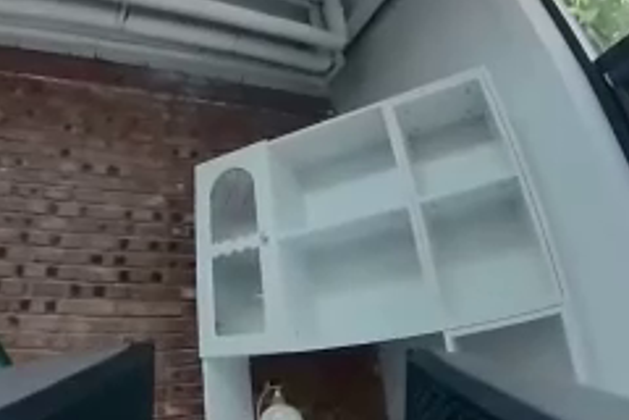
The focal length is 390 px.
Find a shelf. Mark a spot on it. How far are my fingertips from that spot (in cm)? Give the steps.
Where the fingertips would meet: at (248, 345), depth ≈ 10.7 cm
Shelf: at (386, 213), depth ≈ 101.7 cm
Ahead = object depth - fingertip depth = 101.7 - 10.7 = 91.0 cm
Right of the fingertips ≈ 30.6 cm
Down from the fingertips ≈ 9.3 cm
Total distance = sqrt(ahead^2 + right^2 + down^2) = sqrt(91.0^2 + 30.6^2 + 9.3^2) = 96.5 cm
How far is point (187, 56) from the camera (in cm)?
171.7
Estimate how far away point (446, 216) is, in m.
1.103
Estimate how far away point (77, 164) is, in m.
1.448
